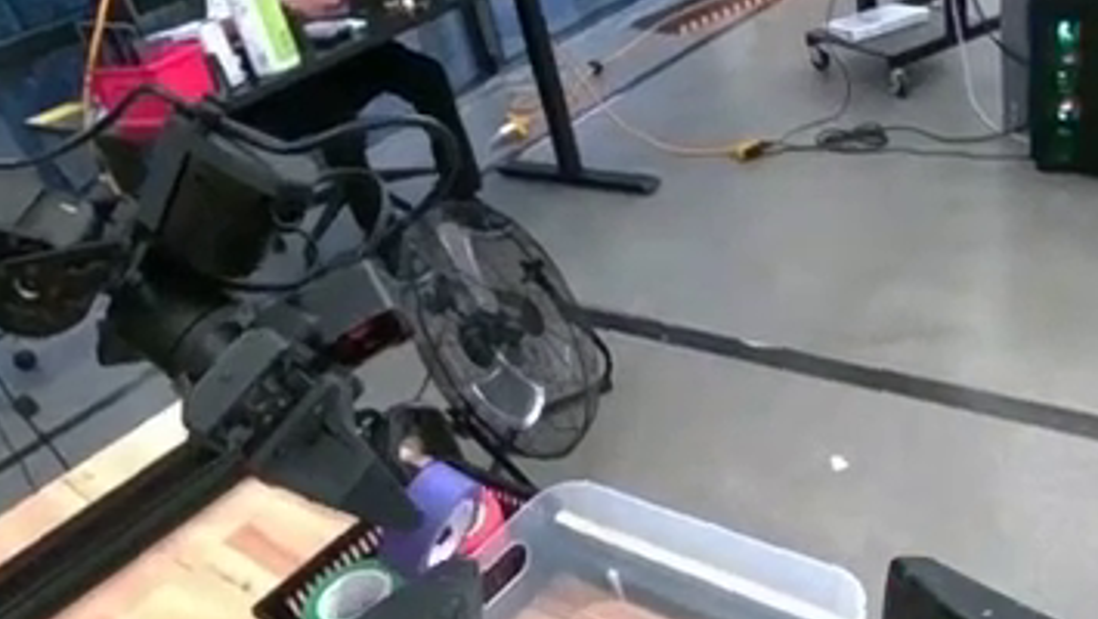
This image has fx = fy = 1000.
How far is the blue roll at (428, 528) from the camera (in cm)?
57.3
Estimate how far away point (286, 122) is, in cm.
276.7
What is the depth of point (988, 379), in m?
2.12
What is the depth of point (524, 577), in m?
0.55
